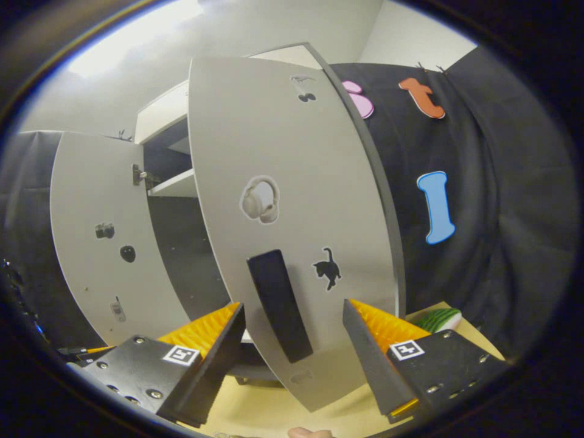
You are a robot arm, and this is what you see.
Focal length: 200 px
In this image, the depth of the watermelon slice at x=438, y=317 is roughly 416 millimeters.
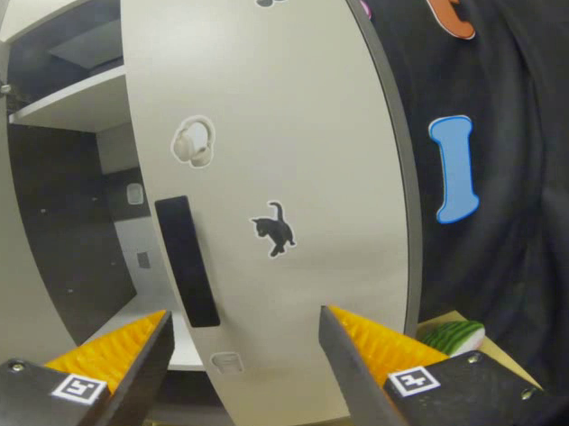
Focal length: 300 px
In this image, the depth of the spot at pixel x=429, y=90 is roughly 586 millimeters.
